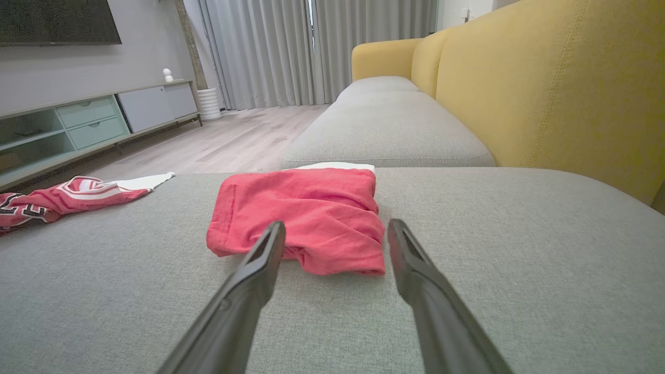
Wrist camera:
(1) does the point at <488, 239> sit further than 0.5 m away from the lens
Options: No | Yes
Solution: No
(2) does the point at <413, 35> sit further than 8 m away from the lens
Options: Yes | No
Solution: No
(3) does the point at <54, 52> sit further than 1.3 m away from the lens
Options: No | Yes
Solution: Yes
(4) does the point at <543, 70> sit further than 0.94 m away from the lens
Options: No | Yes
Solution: No
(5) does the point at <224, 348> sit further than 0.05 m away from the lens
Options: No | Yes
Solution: Yes
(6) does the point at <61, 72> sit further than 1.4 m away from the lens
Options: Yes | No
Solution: Yes
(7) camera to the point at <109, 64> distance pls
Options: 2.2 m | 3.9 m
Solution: 2.2 m
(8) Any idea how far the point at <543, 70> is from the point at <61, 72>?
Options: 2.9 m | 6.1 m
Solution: 2.9 m
